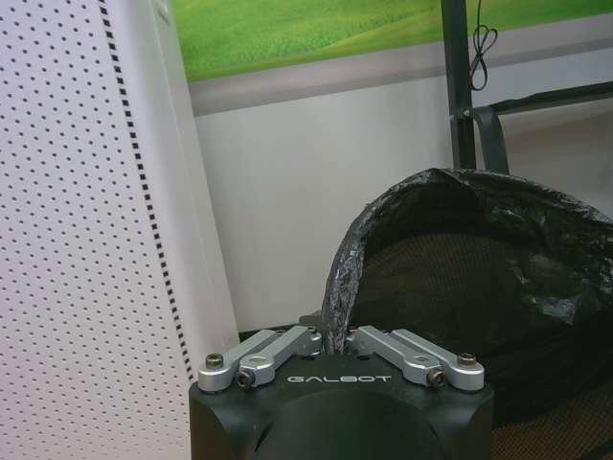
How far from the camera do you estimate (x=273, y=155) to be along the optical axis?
3.359ft

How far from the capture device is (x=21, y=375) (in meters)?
0.551

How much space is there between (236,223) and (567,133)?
95.3cm

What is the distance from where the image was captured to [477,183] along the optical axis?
24.3cm

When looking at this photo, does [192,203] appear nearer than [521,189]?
No

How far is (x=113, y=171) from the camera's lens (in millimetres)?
500

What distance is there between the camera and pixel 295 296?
43.71 inches

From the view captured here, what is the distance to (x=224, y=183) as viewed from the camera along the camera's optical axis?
1.036m

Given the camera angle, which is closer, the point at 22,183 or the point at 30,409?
the point at 22,183

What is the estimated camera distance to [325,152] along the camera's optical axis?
3.365ft

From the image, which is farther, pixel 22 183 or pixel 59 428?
pixel 59 428

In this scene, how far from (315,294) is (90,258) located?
27.00 inches

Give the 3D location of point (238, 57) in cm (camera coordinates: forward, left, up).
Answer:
(97.0, 17.9, 46.1)

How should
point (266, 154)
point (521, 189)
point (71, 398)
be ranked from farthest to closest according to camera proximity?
1. point (266, 154)
2. point (71, 398)
3. point (521, 189)

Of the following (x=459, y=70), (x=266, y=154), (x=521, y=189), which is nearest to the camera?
(x=521, y=189)

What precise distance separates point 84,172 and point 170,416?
0.381 m

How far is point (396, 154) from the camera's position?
3.385 feet

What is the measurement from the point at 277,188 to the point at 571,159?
2.715 feet

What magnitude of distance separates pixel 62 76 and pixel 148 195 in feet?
0.589

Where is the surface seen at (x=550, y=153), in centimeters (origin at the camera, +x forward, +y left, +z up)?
(104.2, -67.5, 23.0)

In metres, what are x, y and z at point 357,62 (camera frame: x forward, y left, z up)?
(0.979, -0.129, 0.453)

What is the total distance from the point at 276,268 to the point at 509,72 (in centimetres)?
82.8

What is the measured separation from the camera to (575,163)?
1050mm
